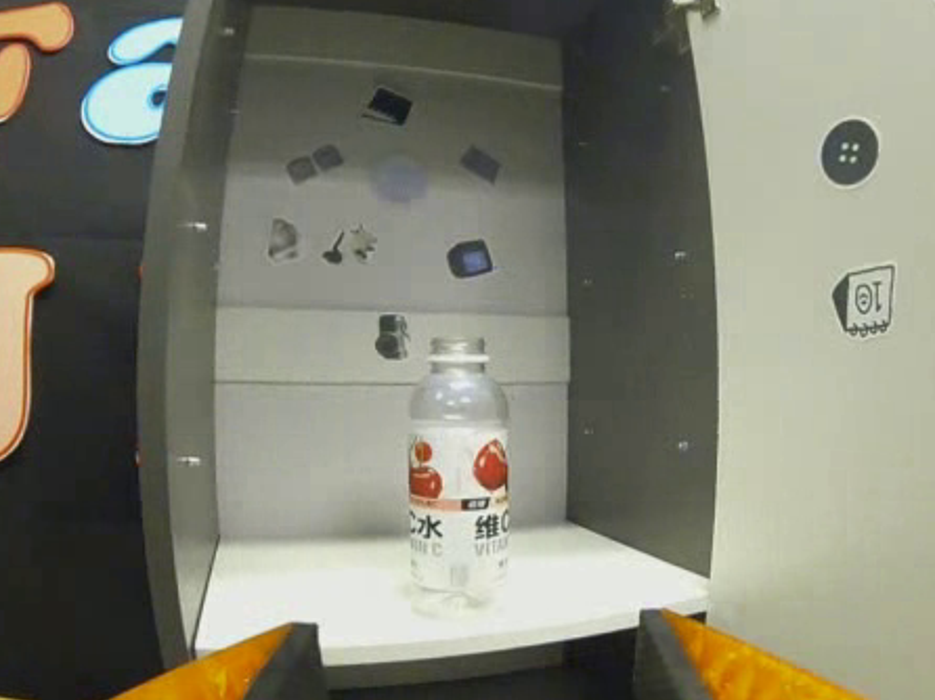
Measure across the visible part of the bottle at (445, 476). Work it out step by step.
Real size ≈ 6.3 cm
Opposite edges: (407, 476), (512, 476)
Size in pixels = 512 − 407 = 105 px
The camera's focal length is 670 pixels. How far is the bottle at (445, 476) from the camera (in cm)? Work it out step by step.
Distance = focal length × real size ÷ size in pixels = 670 × 6.3 ÷ 105 = 40.2 cm
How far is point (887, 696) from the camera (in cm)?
25.7
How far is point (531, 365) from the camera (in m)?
0.69
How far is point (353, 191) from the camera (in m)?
0.65
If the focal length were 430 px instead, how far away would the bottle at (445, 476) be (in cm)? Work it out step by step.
Distance = focal length × real size ÷ size in pixels = 430 × 6.3 ÷ 105 = 25.8 cm
